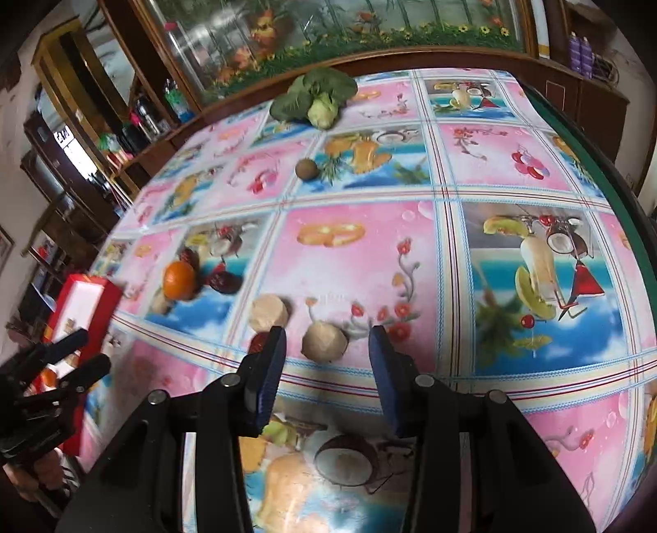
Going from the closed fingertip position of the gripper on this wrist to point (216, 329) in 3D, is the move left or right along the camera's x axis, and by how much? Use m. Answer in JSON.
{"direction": "left", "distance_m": 0.080}

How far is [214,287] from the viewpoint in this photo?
0.179 meters

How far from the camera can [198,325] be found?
0.580 feet

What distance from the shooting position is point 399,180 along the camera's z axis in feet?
0.646

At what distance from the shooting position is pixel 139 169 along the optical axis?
1559 millimetres

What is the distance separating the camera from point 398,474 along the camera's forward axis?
0.086 metres

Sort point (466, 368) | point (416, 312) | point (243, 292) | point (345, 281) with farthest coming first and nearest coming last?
point (243, 292) > point (345, 281) > point (416, 312) > point (466, 368)

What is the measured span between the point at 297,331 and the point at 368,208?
10.5 centimetres

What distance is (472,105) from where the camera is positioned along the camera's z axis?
24.8 cm

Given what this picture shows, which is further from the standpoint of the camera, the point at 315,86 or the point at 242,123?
the point at 242,123

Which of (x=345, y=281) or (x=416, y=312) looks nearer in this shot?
(x=416, y=312)

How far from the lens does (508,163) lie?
0.563 ft

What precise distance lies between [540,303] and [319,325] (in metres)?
0.130

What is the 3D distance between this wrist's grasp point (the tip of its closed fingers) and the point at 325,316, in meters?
0.021

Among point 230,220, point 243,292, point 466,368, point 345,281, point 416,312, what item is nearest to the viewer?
point 466,368

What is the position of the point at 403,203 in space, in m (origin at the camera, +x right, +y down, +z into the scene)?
(0.059, -0.050, 0.180)

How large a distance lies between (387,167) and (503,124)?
17.7 centimetres

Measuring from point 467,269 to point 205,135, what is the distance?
2.001 feet

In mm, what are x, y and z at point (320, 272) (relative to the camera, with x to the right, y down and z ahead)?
(-3, 1, 168)

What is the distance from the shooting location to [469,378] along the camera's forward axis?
102 millimetres

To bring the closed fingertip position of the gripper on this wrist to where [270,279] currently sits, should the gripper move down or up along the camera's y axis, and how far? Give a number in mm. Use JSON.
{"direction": "up", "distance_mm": 30}

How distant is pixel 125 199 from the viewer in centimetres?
157.4

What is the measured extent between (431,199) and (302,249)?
0.105 m

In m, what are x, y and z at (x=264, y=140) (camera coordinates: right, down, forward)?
(-0.094, -0.201, 0.347)

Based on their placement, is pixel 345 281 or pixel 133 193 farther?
pixel 133 193

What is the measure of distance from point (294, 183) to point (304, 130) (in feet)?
0.446

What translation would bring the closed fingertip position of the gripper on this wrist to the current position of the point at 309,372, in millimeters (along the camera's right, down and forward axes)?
(-10, 20, 3)
